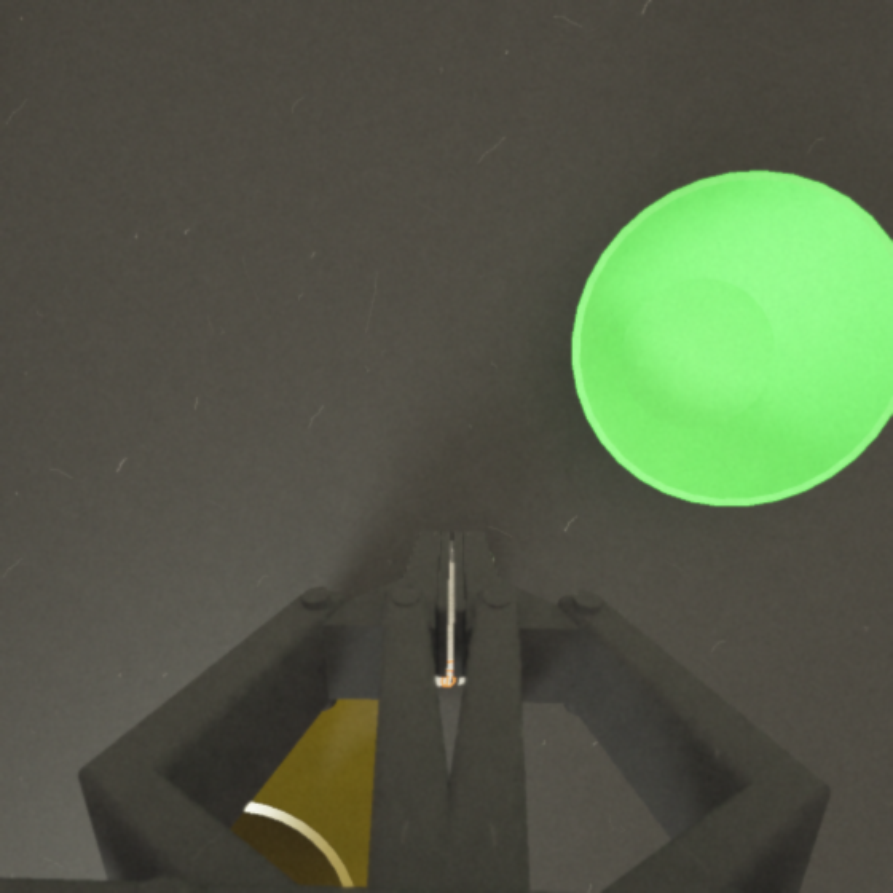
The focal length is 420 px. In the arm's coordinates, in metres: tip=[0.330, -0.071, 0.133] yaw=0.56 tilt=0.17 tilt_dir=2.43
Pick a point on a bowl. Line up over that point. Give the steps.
Bowl: pixel (739, 338)
Going straight down, the gripper lands at: (464, 476)
Offset right in the image ~ 0.133 m
Offset up in the image ~ 0.070 m
Image right, in the arm's axes = (cos(yaw), sin(yaw)) = (cos(0.56), sin(0.56)) = (0.847, 0.531)
Image up, in the arm's axes = (-sin(yaw), cos(yaw)) = (-0.531, 0.847)
Move = offset right * image right + offset up * image up = 0.133 * (0.847, 0.531) + 0.070 * (-0.531, 0.847) = (0.075, 0.130) m
Target = tip + move = (0.330, -0.071) + (0.075, 0.130) = (0.405, 0.059) m
Length of the move = sqrt(0.075**2 + 0.130**2) = 0.150 m
Lined up before the move (within 0.02 m)? 0.150 >= 0.02, so no
